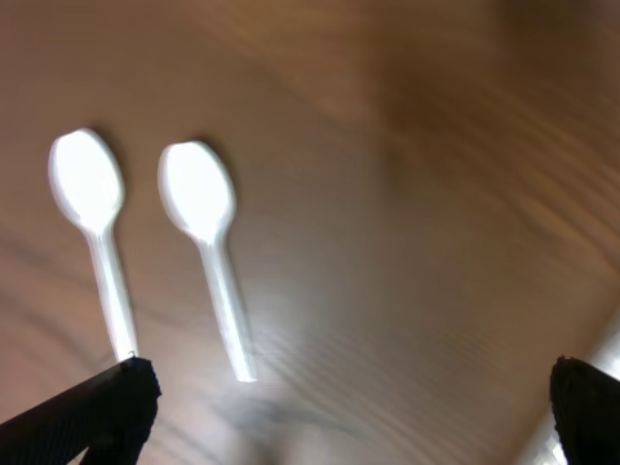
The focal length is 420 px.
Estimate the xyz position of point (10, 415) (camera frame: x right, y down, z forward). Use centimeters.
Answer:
(-21.7, 13.4, 32.6)

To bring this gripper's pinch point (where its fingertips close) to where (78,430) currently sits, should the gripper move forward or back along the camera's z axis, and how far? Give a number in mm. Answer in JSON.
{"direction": "back", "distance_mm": 20}

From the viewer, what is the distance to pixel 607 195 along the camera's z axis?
0.865 feet

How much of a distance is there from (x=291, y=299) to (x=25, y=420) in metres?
0.228

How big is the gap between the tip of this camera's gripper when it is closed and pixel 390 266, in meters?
0.196

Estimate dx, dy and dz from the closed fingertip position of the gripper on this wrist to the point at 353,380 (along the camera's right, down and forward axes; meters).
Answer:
(0.023, 0.070, 0.198)

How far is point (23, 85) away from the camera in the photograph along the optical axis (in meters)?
0.309

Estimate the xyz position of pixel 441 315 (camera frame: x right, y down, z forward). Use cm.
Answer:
(9.1, 5.8, 28.2)

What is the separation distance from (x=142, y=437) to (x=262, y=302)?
0.202 m

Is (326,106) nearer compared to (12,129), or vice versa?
(326,106)

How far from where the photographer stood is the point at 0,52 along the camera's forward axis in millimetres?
310

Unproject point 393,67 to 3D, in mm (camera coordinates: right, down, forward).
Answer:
(56, -110, 277)

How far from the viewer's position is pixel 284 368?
0.298m

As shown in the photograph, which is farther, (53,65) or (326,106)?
(53,65)

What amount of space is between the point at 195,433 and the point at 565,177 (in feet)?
1.032

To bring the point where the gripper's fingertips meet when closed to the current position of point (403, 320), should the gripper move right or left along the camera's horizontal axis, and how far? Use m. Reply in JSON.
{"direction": "right", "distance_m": 0.057}

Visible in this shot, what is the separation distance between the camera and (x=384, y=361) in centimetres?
28.9

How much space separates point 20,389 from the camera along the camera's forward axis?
1.061 ft

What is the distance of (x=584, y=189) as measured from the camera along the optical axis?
26.5cm

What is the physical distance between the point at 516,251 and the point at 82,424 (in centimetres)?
26.8

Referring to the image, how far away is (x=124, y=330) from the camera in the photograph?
1.019 ft

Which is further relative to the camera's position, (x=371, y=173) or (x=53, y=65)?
(x=53, y=65)

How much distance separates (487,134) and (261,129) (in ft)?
0.502

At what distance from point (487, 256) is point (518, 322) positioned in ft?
0.167

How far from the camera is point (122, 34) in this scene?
299mm
